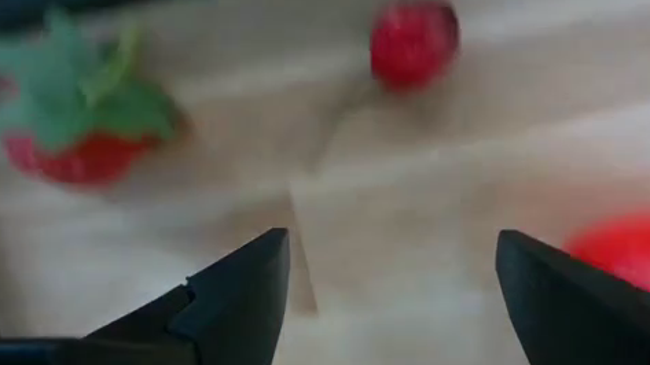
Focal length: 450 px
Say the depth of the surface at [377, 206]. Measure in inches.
The depth is 5.0 inches.

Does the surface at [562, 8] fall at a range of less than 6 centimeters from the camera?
Nope.

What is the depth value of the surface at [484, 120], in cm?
Roughly 11.9 centimeters from the viewpoint.

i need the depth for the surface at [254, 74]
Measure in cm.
Roughly 12.4 centimeters.

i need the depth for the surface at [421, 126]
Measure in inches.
Depth: 4.8 inches.

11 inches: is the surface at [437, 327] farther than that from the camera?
Nope.

